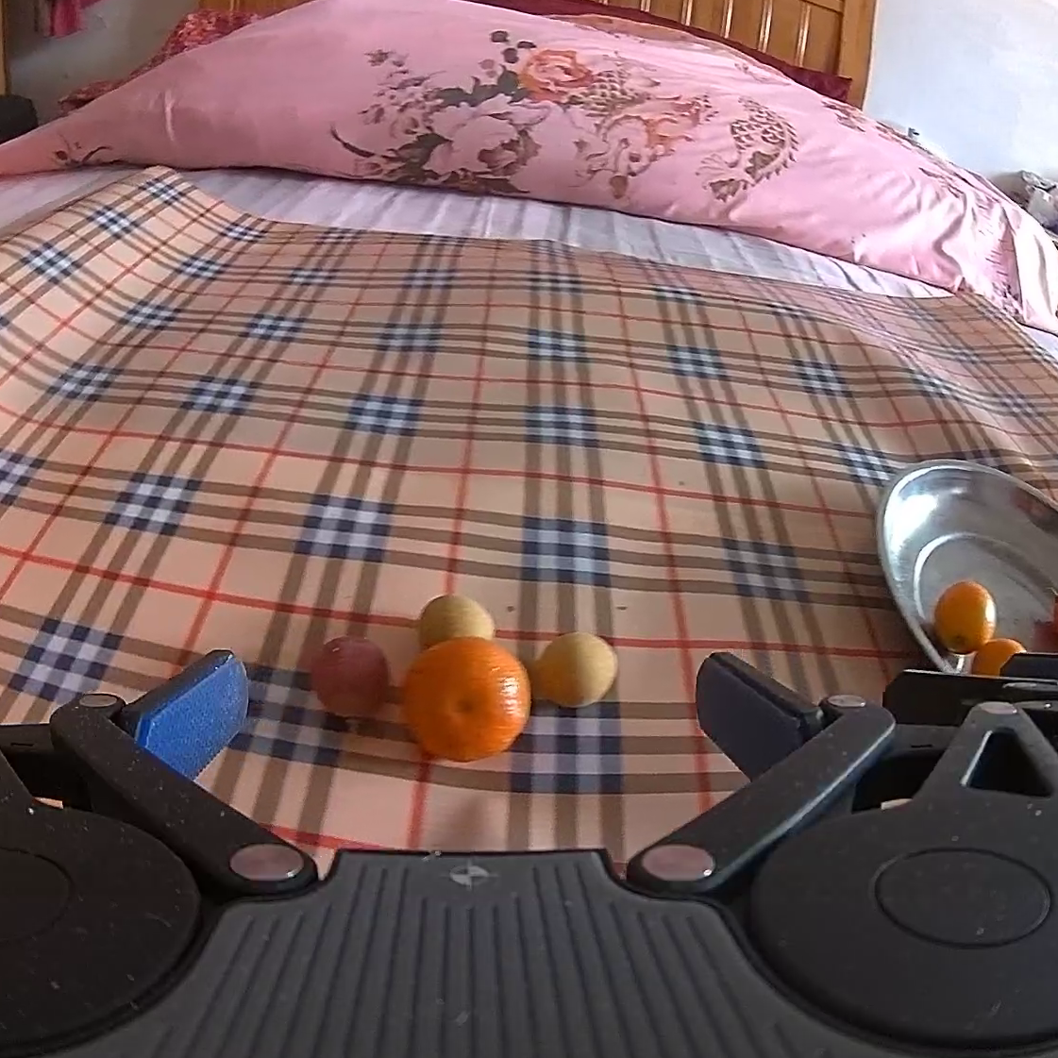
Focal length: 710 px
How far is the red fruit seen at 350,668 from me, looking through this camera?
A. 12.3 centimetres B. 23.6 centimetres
B
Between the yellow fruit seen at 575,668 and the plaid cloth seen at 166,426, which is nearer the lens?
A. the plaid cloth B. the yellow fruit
B
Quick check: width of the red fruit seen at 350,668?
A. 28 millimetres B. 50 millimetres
A
